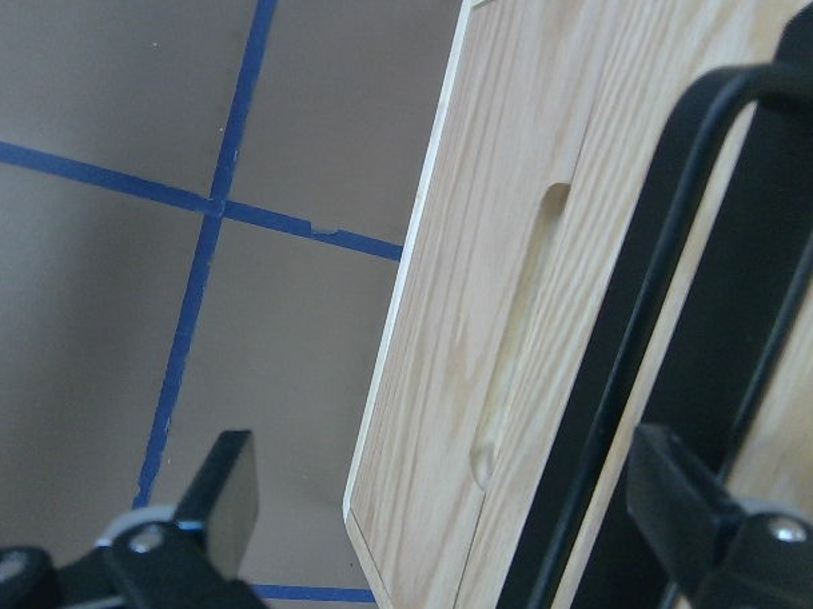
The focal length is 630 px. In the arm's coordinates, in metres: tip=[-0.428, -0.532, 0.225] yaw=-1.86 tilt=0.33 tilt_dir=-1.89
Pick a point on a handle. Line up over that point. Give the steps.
Handle: pixel (613, 405)
Going straight down, the gripper lands at: (301, 284)
Gap right in the picture ≈ 0.028 m
Gap up in the picture ≈ 0.020 m, ignoring height (the point only appears below the landing spot because of the viewpoint)
Picture right, in the arm's axes = (cos(yaw), sin(yaw)) = (cos(-1.86), sin(-1.86)) = (-0.285, -0.958)
Picture up, in the arm's axes = (-sin(yaw), cos(yaw)) = (0.958, -0.285)
Move = gap right × picture right + gap up × picture up = 0.028 × (-0.285, -0.958) + 0.020 × (0.958, -0.285) = (0.011, -0.033) m
Target = tip + move = (-0.428, -0.532) + (0.011, -0.033) = (-0.417, -0.565) m
Length of the move = √(0.011² + (-0.033)²) = 0.035 m
Lined up already (within 0.02 m)? 0.035 ≥ 0.02, so no
